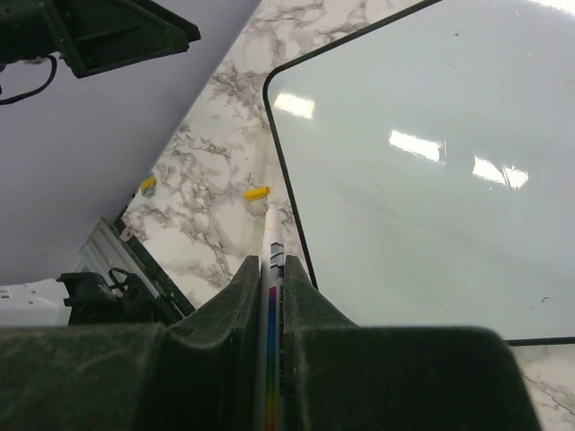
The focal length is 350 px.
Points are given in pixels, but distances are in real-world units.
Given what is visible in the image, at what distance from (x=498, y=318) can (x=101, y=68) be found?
382mm

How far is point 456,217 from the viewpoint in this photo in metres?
0.302

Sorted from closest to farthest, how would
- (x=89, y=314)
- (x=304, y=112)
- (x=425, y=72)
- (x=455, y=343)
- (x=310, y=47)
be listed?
(x=455, y=343), (x=425, y=72), (x=304, y=112), (x=89, y=314), (x=310, y=47)

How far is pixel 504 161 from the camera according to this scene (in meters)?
0.280

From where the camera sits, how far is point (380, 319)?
34.6cm

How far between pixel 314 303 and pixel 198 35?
35.0 cm

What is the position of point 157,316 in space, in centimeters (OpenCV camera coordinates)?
(-21.5, 16.1, 57.0)

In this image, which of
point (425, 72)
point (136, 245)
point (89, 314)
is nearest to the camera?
point (425, 72)

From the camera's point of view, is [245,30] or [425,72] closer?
[425,72]

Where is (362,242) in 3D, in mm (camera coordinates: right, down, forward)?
(70, 25, 341)

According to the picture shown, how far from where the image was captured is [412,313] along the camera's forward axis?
1.090 ft

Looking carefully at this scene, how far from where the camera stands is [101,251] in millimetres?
725

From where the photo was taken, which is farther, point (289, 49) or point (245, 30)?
point (245, 30)

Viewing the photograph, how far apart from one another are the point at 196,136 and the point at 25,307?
39.8 cm

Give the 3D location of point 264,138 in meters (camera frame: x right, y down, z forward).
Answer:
(-0.042, -0.130, 0.583)

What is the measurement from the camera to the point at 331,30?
582 millimetres

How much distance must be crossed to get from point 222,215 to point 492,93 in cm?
41.5

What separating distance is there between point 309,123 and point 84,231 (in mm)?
624

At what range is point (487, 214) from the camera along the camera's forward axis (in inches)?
11.48

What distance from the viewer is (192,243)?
0.591 meters

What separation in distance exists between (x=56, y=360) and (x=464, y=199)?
315 mm

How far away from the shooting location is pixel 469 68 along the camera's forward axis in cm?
27.9

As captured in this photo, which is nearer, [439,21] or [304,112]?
[439,21]
